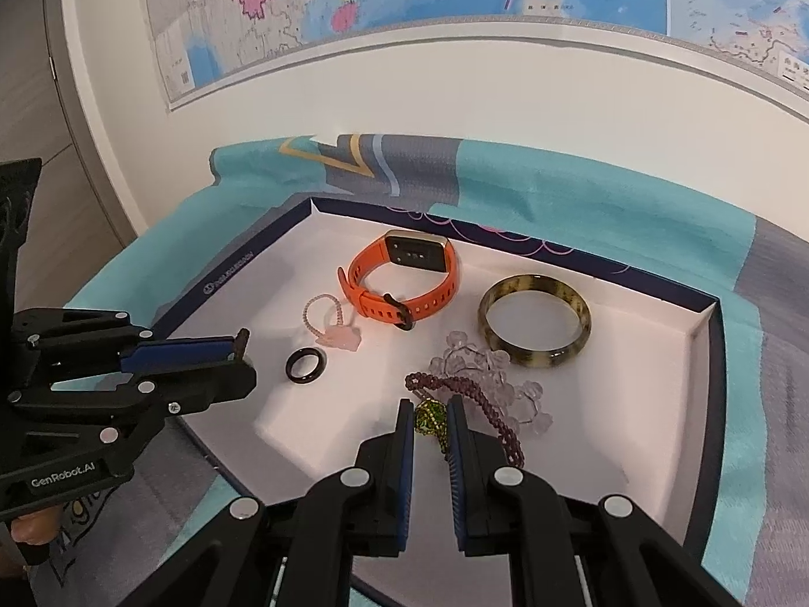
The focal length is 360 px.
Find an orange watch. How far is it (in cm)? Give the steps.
Position in the image: (404, 248)
Edge pixels: (358, 312), (450, 243)
Span in the image = sqrt((450 - 358)**2 + (312 - 243)**2) = 115 px
True span ~ 6.8 cm
Distance = focal length * true span / span in the image = 360 * 6.8 / 115 = 21.3 cm
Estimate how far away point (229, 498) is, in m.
0.14
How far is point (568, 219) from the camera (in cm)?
26.2
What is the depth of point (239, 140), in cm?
44.3
